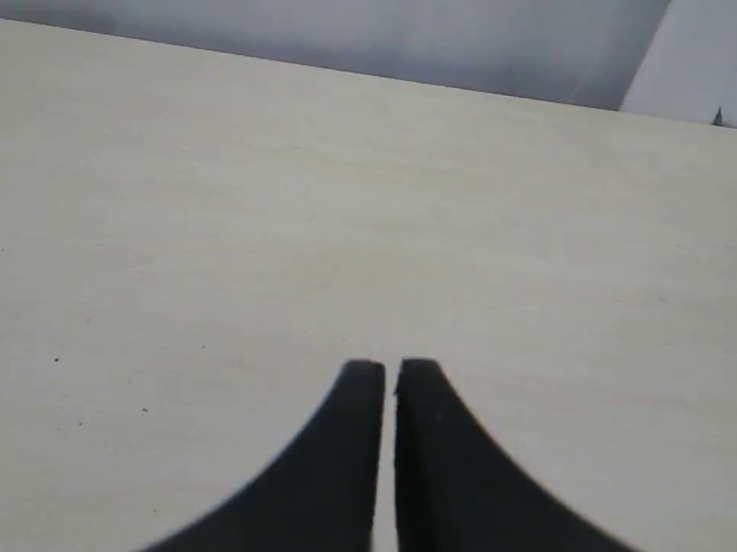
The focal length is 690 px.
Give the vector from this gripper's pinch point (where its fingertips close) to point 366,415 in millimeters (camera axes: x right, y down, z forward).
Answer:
(-4, -4, -27)

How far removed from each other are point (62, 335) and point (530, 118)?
471 millimetres

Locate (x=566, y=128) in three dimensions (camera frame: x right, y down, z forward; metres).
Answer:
(0.188, -0.140, 0.646)

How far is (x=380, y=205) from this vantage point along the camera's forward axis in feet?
1.601

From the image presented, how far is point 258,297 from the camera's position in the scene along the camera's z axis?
0.388m

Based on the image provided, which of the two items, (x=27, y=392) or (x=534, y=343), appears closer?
(x=27, y=392)

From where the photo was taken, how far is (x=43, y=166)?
0.459 meters

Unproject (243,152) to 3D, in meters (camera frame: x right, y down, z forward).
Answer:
(-0.094, -0.094, 0.517)

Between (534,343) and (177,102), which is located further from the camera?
(177,102)

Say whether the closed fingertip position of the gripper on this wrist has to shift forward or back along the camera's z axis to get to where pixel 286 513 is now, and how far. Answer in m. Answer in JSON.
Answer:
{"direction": "back", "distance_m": 0.052}

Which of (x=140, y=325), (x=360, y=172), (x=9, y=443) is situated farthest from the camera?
(x=360, y=172)

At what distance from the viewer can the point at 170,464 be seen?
29.6cm

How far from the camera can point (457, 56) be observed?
27.34 inches

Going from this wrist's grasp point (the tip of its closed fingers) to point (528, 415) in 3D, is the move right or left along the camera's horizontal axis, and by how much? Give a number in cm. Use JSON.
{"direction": "right", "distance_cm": 7.7}

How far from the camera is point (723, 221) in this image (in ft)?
1.793

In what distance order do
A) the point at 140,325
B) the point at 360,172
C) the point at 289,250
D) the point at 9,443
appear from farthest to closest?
the point at 360,172
the point at 289,250
the point at 140,325
the point at 9,443

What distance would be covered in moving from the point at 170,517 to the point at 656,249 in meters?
0.379

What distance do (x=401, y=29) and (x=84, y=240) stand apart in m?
0.404

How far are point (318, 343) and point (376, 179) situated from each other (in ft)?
0.611

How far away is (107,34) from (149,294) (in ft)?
1.267

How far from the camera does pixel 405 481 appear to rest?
9.8cm

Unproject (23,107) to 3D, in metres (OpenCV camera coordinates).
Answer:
(-0.258, -0.126, 0.519)

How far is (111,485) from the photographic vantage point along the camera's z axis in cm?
28.5

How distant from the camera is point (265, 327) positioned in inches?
14.57

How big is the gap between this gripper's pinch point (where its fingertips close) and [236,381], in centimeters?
22.9

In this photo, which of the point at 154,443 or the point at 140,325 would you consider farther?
the point at 140,325

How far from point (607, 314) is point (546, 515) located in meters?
0.379
